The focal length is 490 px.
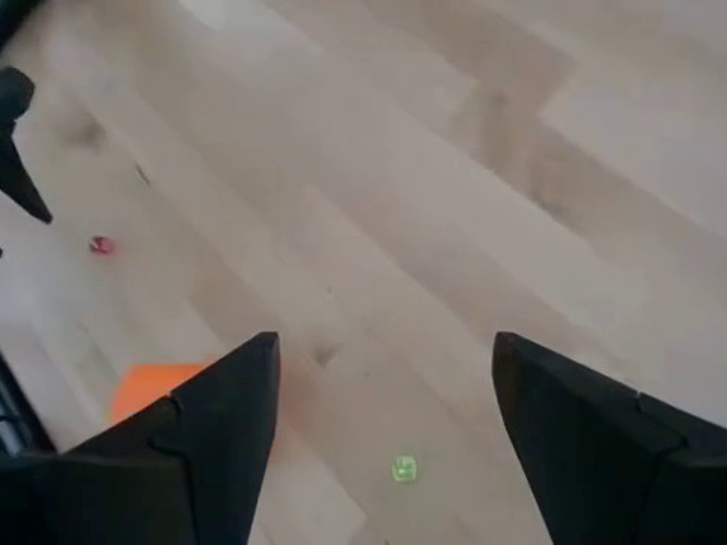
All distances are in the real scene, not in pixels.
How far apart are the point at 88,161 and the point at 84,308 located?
146 mm

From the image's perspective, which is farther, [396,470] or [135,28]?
[135,28]

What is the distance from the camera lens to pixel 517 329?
0.325 m

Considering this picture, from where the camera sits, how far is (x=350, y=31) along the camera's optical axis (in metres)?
0.403

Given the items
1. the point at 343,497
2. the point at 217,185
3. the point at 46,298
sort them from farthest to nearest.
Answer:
the point at 46,298 → the point at 217,185 → the point at 343,497

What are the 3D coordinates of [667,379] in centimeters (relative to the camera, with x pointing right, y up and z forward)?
(17.9, -6.3, 29.5)

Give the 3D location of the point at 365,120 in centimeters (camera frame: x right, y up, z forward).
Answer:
(0.2, 11.9, 38.5)

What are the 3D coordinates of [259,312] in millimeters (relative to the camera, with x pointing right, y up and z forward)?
(-82, -32, 386)

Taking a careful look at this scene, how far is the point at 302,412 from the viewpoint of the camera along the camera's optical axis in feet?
1.183

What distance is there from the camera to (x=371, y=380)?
34.9 centimetres

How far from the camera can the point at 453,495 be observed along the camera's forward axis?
320 mm

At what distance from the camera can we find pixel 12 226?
49.3 cm

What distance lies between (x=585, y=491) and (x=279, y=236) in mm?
338

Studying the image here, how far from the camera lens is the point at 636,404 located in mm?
73

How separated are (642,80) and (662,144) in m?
0.046

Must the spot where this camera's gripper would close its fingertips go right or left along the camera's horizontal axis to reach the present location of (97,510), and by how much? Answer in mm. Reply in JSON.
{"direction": "left", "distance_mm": 29}

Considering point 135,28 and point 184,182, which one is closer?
point 184,182

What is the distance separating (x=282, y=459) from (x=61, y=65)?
1.545ft

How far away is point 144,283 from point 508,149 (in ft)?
1.049

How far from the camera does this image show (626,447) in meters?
0.066

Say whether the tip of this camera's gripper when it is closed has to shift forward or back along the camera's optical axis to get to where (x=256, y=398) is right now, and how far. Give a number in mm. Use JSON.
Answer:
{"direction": "back", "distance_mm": 24}

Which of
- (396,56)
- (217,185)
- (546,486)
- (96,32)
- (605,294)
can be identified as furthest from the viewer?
(96,32)

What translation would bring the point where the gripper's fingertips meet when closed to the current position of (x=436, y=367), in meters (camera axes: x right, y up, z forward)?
(0.043, -0.046, 0.227)

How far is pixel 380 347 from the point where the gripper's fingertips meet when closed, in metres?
0.244

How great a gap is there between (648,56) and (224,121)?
327 mm

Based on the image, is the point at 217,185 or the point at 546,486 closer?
the point at 546,486

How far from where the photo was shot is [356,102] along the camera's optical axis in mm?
390
